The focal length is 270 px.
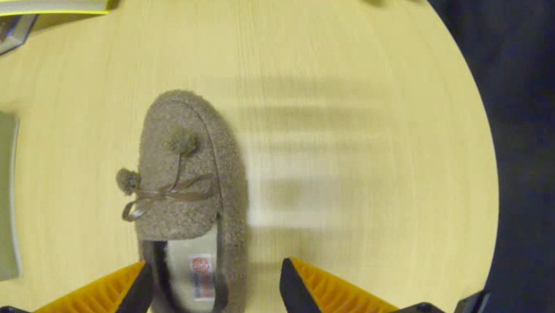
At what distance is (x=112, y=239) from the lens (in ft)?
0.77

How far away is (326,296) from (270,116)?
20.1cm

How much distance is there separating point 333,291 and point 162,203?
0.414 feet

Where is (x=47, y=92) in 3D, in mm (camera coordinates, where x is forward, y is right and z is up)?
(265, -310, 109)

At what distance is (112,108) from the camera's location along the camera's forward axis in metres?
0.26

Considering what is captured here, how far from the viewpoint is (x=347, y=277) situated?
237mm

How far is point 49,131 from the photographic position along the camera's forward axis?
25.3 cm

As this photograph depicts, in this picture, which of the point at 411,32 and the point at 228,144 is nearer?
the point at 228,144

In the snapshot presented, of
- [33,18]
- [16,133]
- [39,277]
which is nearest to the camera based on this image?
[39,277]

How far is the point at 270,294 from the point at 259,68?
0.27 m

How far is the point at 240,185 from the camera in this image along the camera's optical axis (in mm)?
250

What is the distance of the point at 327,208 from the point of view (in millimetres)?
251

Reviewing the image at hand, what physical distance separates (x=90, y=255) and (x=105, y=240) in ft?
0.11

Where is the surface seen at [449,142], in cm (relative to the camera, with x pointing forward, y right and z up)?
(27.5, 20.8, 2.0)

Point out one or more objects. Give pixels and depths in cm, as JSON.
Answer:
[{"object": "wooden table", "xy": [339, 105], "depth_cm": 27.6}, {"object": "brown fuzzy slipper", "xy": [190, 212], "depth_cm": 16.9}]

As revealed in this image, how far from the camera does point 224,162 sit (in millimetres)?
202

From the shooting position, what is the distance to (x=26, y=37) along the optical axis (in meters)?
0.29

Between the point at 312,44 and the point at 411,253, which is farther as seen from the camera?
the point at 312,44
